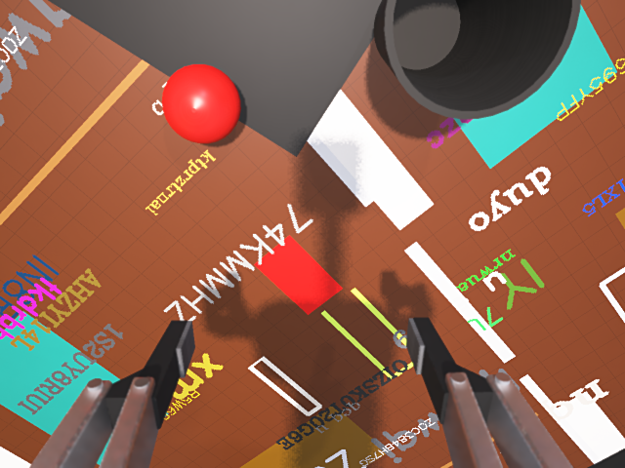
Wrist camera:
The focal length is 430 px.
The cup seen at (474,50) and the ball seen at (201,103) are 5 inches apart.
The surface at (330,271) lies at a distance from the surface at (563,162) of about 6 inches.
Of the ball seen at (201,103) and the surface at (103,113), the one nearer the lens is the ball seen at (201,103).
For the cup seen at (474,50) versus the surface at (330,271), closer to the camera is the cup seen at (474,50).
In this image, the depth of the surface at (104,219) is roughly 11 inches.
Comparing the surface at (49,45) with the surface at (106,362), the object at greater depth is the surface at (106,362).
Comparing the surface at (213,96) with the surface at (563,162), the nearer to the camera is the surface at (213,96).
